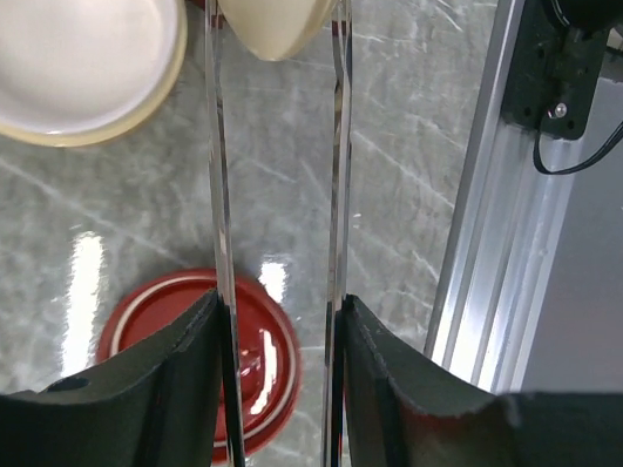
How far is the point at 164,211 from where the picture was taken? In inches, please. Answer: 10.7 inches
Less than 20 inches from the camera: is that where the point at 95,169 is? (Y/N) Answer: Y
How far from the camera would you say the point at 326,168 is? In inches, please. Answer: 11.7 inches
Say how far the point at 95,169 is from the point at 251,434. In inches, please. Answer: 7.1 inches
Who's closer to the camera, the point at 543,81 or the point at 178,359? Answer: The point at 178,359
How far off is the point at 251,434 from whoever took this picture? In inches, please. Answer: 10.8 inches
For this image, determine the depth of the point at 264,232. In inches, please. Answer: 11.5 inches
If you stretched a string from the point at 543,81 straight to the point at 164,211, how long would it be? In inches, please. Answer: 10.7 inches
